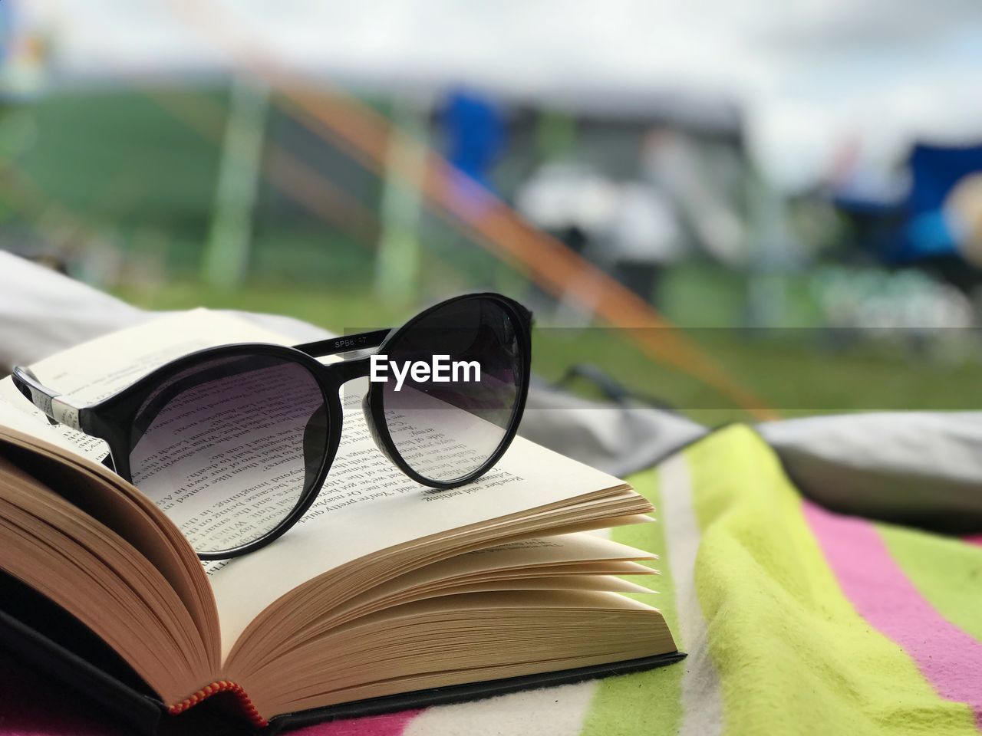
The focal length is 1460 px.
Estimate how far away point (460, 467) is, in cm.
41.3
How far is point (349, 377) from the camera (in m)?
0.409
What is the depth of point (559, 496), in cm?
38.1
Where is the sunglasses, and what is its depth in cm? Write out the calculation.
Position in the image: (291, 419)
Endpoints: (52, 423), (528, 372)
Apparent span = sqrt((528 - 52)^2 + (423 - 372)^2) = 479 px
Real span ≈ 13.0 cm
Distance from the camera = focal length * real span / apparent span = 1460 * 13.0 / 479 = 39.6 cm
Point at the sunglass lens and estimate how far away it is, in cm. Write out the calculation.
Position in the image: (230, 447)
Endpoints: (163, 507), (312, 376)
Apparent span = sqrt((312 - 163)^2 + (507 - 376)^2) = 198 px
Real span ≈ 5.3 cm
Distance from the camera = focal length * real span / apparent span = 1460 * 5.3 / 198 = 39.1 cm
